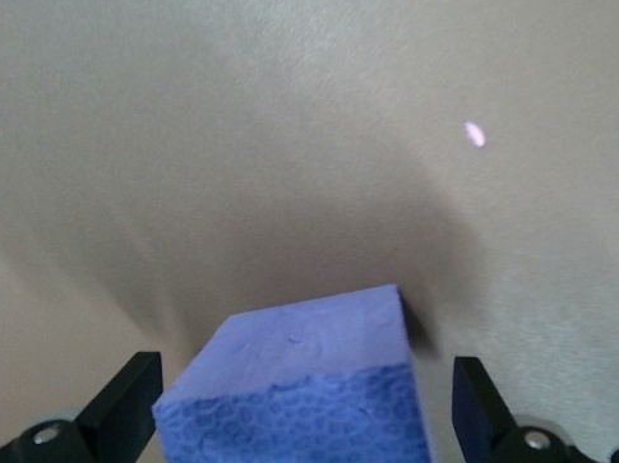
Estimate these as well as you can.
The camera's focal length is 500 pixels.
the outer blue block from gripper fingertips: 0.058 m.
